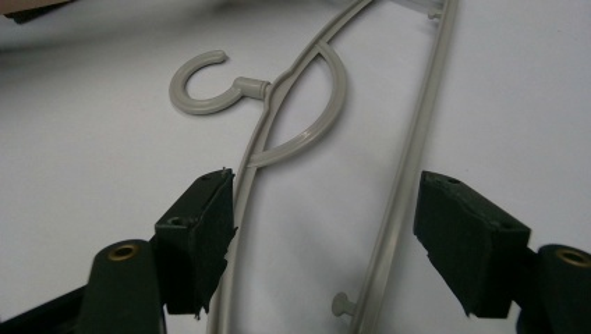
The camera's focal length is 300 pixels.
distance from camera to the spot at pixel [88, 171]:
8.1 in.
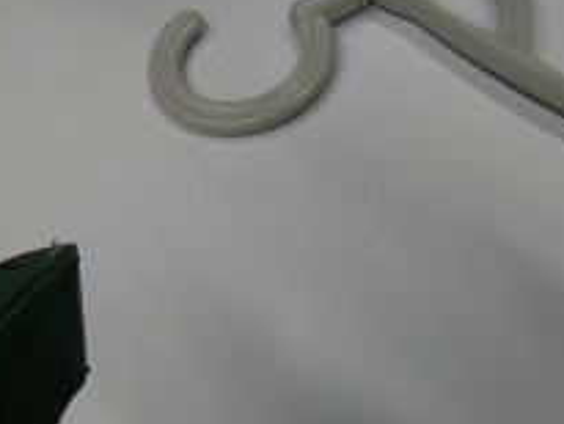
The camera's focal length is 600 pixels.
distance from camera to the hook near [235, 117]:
7.8 in.
